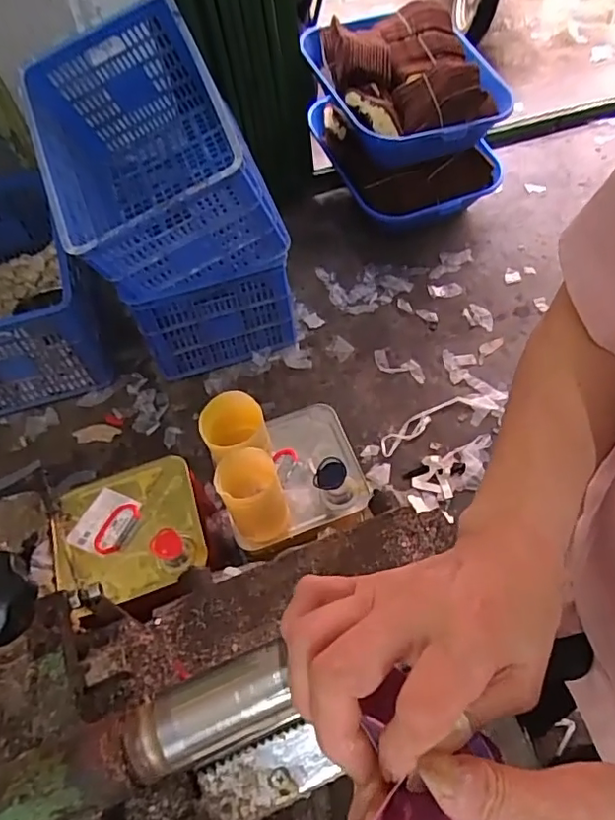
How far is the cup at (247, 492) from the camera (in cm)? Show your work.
Endpoints: (236, 449), (268, 546)
True span ≈ 16.0 cm
Span in the image = √((268 − 236)² + (546 − 449)²) = 102 px
Focal length ≈ 560 px
Depth = focal length × true span ÷ span in the image = 560 × 16.0 ÷ 102 = 87.8 cm
